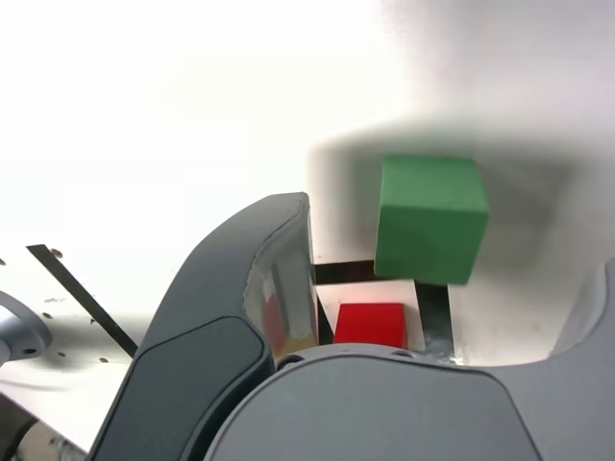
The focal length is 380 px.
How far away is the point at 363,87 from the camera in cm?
15.6

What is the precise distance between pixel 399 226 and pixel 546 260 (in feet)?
0.332

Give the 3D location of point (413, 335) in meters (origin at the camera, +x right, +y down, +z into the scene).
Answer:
(0.073, 0.070, 0.251)

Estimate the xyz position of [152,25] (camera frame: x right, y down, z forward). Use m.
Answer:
(-0.065, -0.087, 0.157)

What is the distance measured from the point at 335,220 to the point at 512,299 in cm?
11.2

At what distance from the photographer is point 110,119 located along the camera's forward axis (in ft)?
0.628

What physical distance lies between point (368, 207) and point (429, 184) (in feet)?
0.158

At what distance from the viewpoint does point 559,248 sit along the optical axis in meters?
0.186

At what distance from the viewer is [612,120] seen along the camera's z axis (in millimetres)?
145

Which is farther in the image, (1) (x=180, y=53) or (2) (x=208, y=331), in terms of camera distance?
(1) (x=180, y=53)

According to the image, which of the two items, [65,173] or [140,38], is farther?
[65,173]

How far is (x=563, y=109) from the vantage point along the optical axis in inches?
5.74

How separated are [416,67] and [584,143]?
0.251 feet

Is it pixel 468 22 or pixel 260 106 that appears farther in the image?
pixel 260 106

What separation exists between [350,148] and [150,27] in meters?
0.101

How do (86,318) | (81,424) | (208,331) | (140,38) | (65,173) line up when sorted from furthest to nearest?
(81,424)
(86,318)
(65,173)
(140,38)
(208,331)

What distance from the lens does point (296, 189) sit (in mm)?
196

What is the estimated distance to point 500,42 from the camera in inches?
5.35

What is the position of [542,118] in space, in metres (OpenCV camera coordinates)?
(0.096, -0.045, 0.150)

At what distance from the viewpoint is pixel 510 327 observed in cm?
22.9

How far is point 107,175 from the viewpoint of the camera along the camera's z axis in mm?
216

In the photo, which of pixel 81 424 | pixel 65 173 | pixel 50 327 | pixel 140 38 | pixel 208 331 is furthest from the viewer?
pixel 81 424

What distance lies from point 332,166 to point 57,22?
13.9 cm
